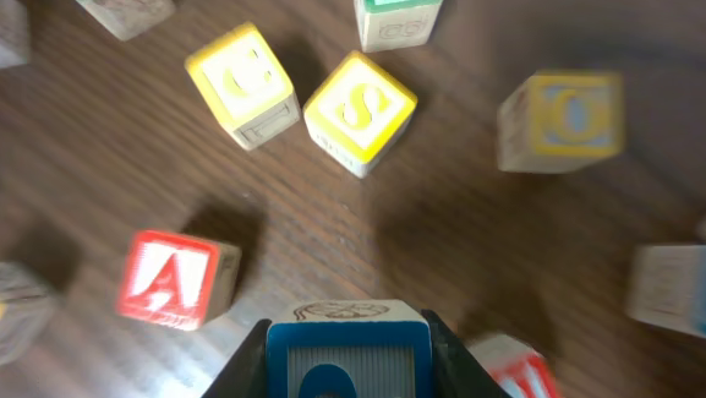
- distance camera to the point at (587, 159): 14.5 cm
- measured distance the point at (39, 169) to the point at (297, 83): 12.1 cm
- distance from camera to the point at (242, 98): 14.3 cm
